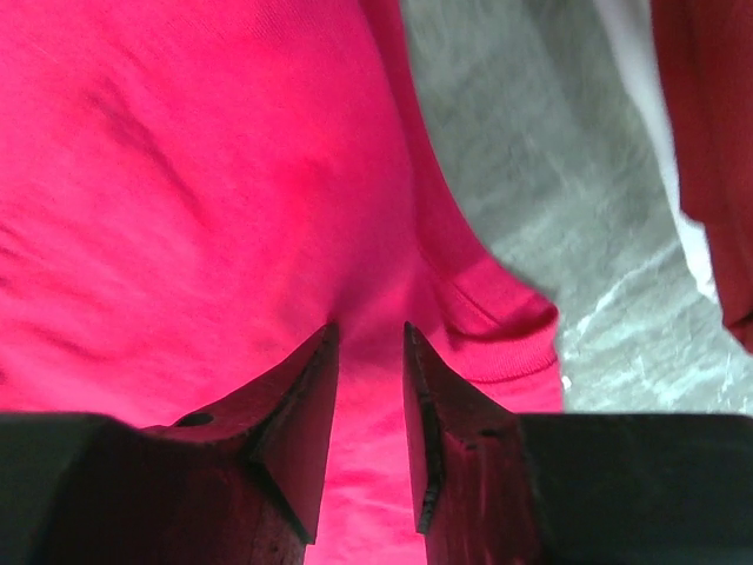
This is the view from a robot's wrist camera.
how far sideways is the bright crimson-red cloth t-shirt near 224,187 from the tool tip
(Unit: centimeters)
4.2 cm left
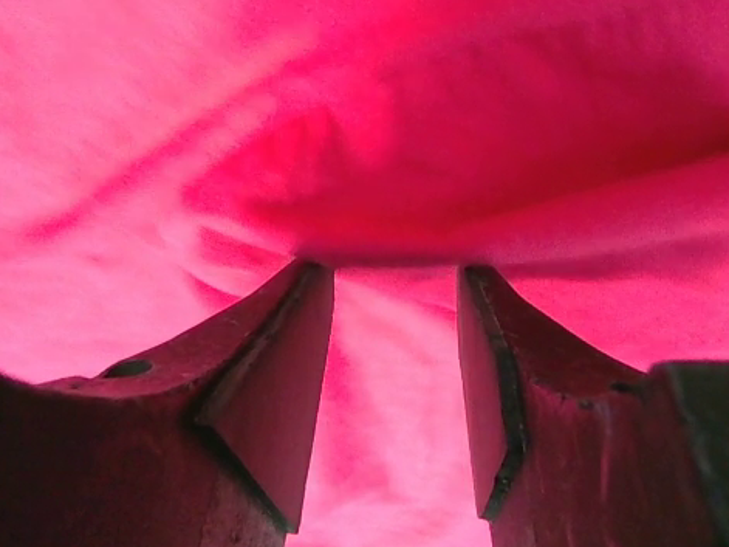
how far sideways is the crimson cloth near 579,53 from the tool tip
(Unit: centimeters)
3.7 cm right
